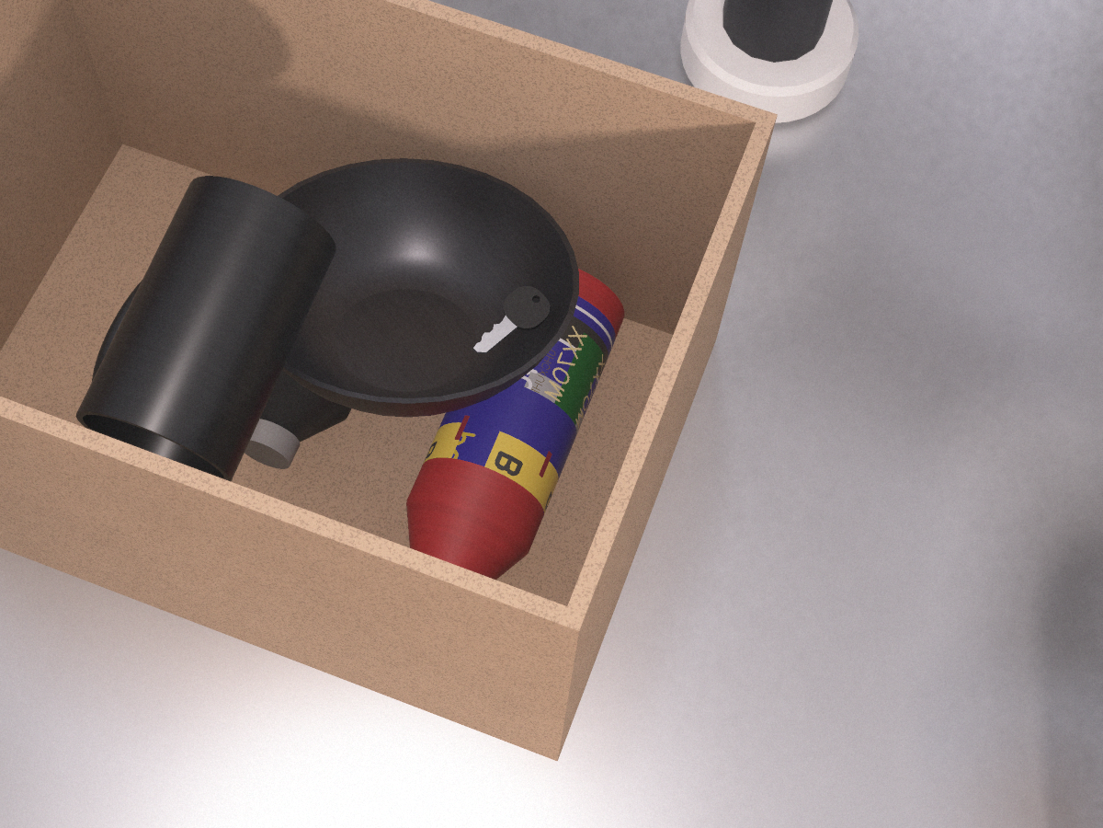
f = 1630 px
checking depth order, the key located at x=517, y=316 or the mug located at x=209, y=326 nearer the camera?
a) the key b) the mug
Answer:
b
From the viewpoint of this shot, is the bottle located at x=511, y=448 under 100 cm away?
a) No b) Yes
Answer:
b
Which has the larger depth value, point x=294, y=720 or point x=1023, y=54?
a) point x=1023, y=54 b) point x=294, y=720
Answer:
a
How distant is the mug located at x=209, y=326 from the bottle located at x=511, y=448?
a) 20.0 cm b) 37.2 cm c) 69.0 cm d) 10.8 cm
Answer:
a
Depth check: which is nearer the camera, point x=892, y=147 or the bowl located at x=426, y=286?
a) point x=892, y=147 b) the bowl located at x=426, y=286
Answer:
b
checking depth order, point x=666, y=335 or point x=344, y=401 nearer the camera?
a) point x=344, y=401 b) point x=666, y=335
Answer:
a
